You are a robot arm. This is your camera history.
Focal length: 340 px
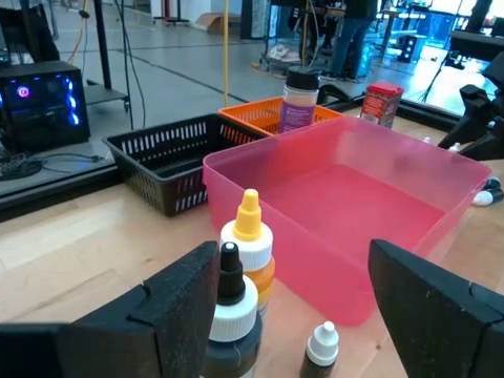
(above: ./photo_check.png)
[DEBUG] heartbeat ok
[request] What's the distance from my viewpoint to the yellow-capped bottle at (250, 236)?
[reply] 0.17 m
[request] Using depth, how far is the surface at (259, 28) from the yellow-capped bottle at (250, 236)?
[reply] 6.24 m
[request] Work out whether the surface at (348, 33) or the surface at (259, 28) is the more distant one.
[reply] The surface at (259, 28)
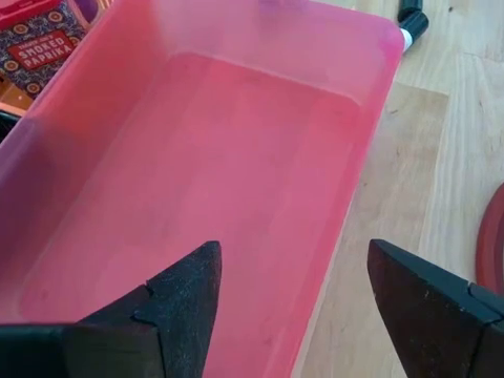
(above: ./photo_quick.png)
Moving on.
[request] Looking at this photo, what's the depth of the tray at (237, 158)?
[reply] 0.25 m
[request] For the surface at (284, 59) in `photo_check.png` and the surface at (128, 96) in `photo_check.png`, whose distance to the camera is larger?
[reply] The surface at (284, 59) in `photo_check.png`
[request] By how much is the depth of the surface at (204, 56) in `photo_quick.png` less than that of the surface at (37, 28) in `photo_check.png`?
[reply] 2.02 m
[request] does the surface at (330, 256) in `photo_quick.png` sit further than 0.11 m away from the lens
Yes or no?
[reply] Yes
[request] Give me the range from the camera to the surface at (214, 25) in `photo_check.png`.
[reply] 6.43 m
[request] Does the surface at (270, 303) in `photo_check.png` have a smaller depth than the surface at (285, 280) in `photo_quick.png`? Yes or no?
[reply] No
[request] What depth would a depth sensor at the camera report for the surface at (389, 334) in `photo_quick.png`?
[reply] 0.09 m
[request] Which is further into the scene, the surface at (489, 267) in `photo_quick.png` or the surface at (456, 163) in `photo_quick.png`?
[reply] The surface at (456, 163) in `photo_quick.png`
